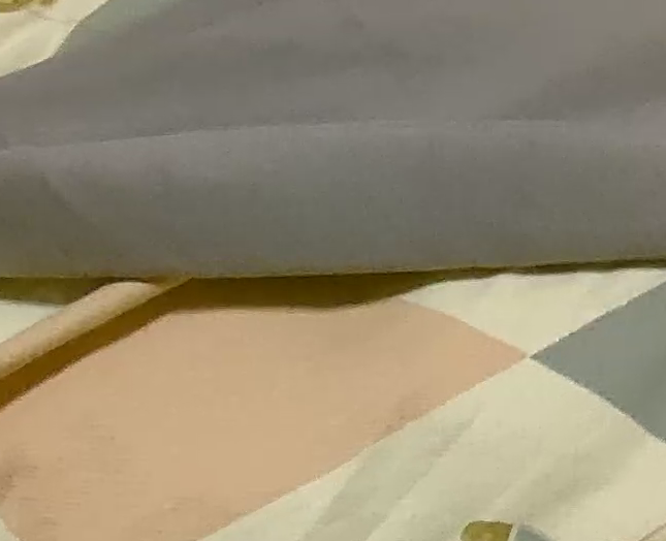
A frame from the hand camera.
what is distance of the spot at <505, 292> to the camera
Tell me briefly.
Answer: The range from the camera to the spot at <505, 292> is 0.221m.
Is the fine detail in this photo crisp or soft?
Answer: Soft
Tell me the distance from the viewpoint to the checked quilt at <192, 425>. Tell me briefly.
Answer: The checked quilt at <192, 425> lies at roughly 0.218m from the camera.
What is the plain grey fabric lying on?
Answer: It is lying on a fabric with a diamond pattern.
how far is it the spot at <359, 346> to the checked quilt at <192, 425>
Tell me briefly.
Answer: The spot at <359, 346> and the checked quilt at <192, 425> sit about 0.054m from each other.
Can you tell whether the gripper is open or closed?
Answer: No, the gripper can't be seen in this photo.
